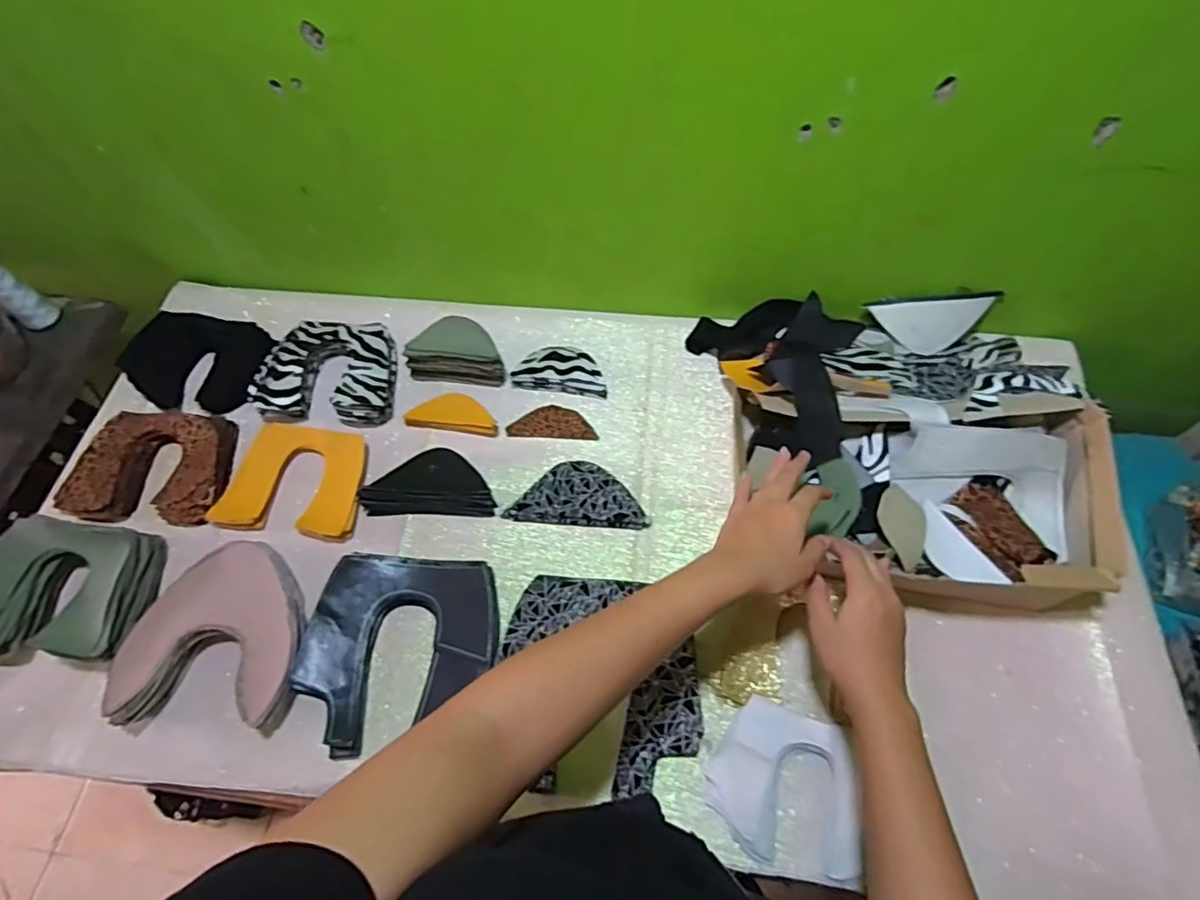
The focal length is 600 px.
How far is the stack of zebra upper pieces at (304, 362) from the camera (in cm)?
74.0
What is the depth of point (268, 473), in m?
0.669
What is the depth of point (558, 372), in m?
0.737
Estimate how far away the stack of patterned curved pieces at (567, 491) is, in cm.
67.4
